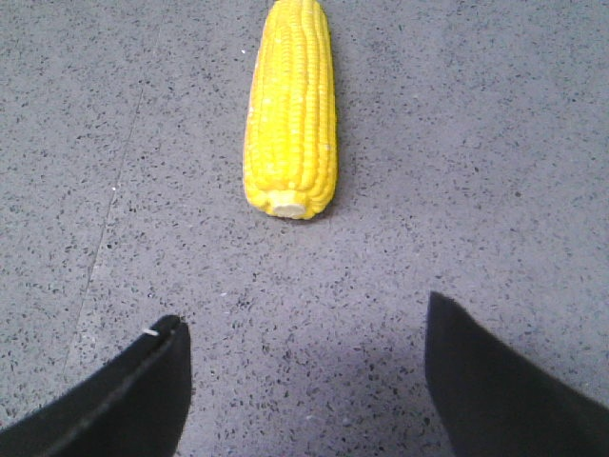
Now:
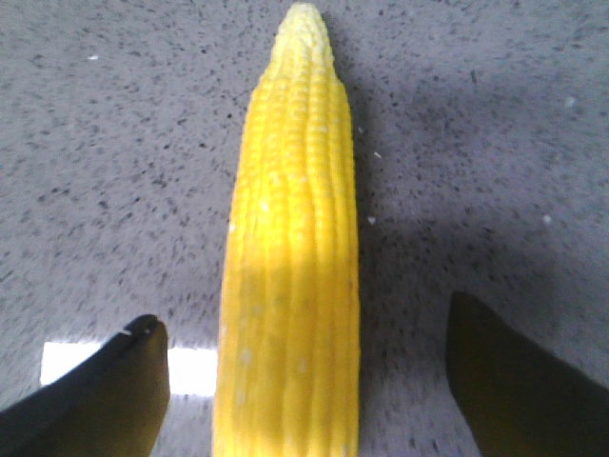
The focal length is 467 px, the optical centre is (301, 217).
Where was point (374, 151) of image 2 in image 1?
[343, 60]
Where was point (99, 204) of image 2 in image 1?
[168, 88]
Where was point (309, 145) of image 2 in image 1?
[302, 19]
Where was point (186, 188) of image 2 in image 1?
[224, 80]
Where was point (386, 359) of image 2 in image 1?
[357, 164]
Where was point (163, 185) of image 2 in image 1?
[210, 78]
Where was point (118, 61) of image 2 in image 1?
[186, 23]
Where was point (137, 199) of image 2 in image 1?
[193, 85]
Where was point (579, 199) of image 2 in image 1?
[472, 80]
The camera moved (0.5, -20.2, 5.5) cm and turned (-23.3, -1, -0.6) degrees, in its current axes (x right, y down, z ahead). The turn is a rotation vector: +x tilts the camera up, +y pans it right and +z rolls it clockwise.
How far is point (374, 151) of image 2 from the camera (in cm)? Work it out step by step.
Match in image 1: (343, 60)
Lens distortion: small
Without the rotation = (343, 60) rotated by (23.3, 1, 0.6) degrees = (367, -202)
Shift in y = -202 − 151 = -353 px
Pixels from centre = -202 − 217 = -419 px
Depth = (focal length × move down − pixels from centre × move ahead) / shift = (467 × (-20.2) − (-419) × 5.5) / (-353) = (-9433.4 − (-2304.5)) / (-353) = -7128.9 / (-353) = 20.2 cm
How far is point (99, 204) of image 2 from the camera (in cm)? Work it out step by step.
Match in image 1: (168, 88)
Lens distortion: small
Without the rotation = (168, 88) rotated by (23.3, 1, 0.6) degrees = (150, -158)
Shift in y = -158 − 204 = -362 px
Pixels from centre = -158 − 217 = -375 px
Depth = (focal length × move down − pixels from centre × move ahead) / shift = (467 × (-20.2) − (-375) × 5.5) / (-362) = (-9433.4 − (-2062.5)) / (-362) = -7370.9 / (-362) = 20.4 cm
